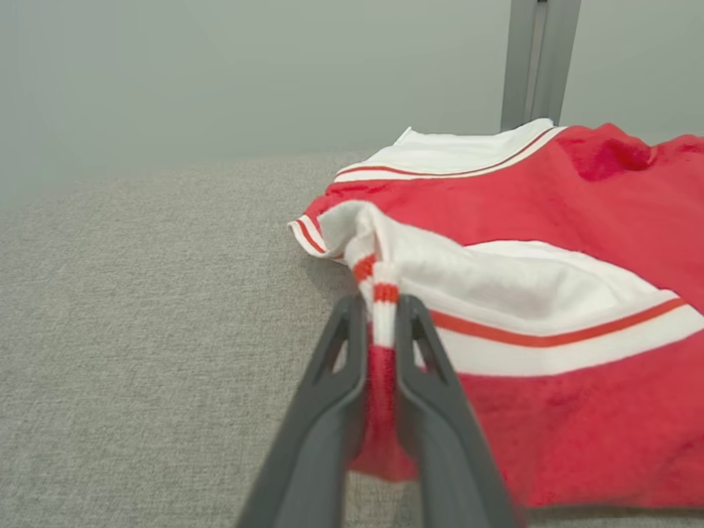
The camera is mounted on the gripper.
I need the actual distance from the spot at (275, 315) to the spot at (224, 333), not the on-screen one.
2.4cm
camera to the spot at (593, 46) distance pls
60.8cm
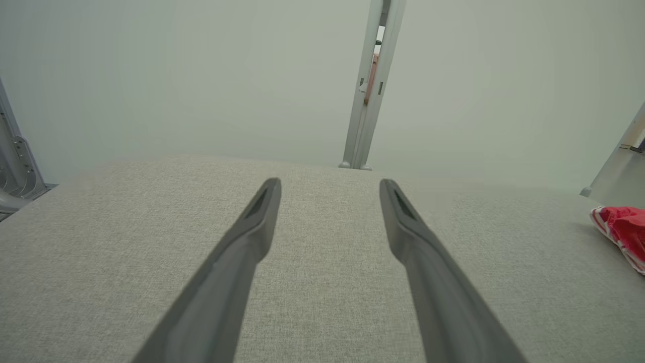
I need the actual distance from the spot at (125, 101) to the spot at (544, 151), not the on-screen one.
135.0cm
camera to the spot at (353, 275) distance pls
25.3cm
